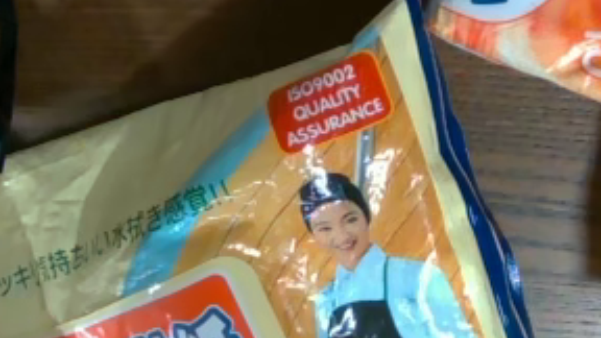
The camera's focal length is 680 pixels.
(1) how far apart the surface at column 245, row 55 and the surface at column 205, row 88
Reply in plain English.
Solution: The distance is about 1.6 centimeters.
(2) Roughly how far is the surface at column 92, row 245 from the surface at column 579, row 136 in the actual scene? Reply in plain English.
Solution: Around 13.8 centimeters, point to point.
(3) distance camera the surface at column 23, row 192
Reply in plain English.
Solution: Maybe 19.8 centimeters.
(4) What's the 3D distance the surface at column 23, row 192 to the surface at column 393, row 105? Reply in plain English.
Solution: Roughly 11.2 centimeters in a straight line.
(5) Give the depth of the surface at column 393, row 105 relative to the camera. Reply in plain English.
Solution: I'd estimate 16.1 centimeters.
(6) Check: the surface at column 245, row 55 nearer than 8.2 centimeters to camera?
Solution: No
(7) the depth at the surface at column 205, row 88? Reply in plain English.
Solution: I'd estimate 19.7 centimeters.
